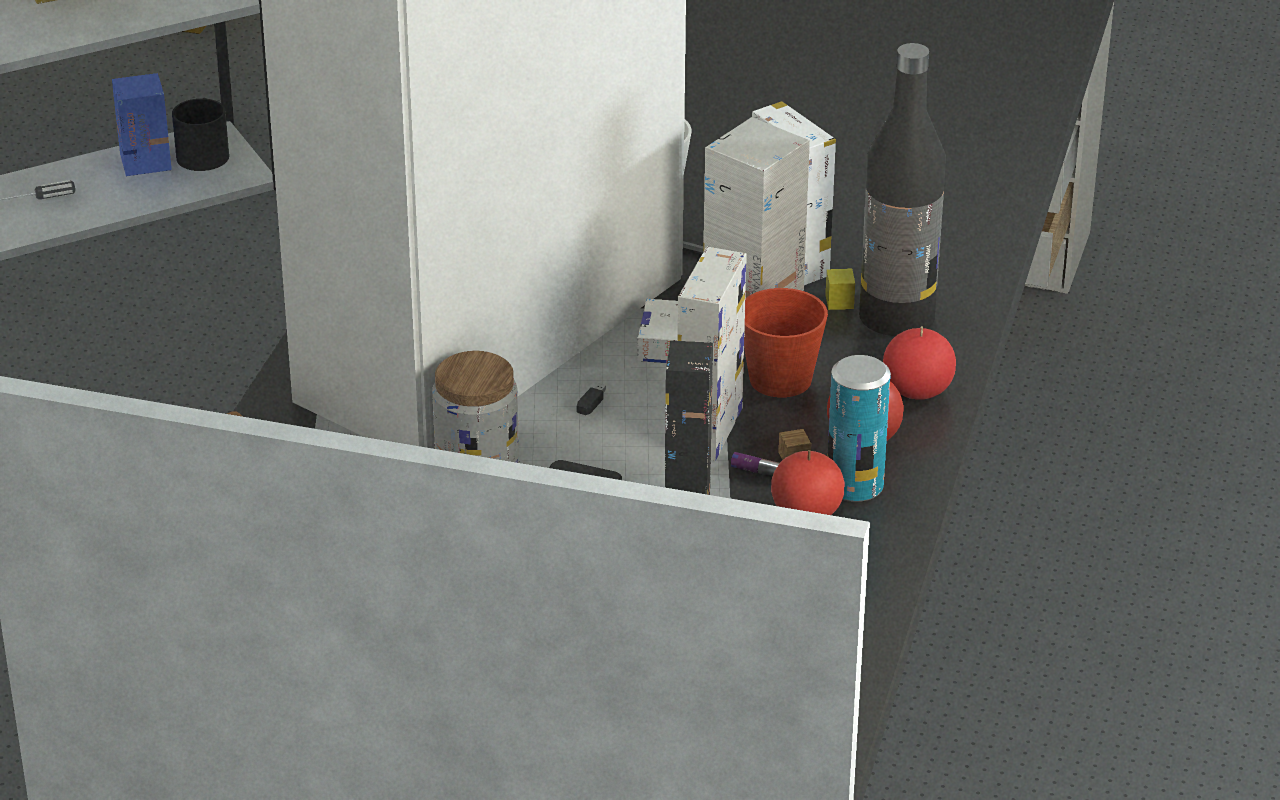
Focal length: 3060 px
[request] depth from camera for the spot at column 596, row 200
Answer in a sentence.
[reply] The scene depth at the spot at column 596, row 200 is 2.94 m.
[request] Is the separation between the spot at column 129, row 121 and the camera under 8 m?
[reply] yep
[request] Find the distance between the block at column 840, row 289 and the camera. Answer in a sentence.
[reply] The camera sees the block at column 840, row 289 at a depth of 3.06 m.
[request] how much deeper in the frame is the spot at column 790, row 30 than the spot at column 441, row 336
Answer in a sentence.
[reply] The offset in depth of the spot at column 790, row 30 relative to the spot at column 441, row 336 is 0.74 m.
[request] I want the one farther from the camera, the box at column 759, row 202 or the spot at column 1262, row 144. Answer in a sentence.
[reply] Of the box at column 759, row 202 and the spot at column 1262, row 144, the camera is farther from the spot at column 1262, row 144.
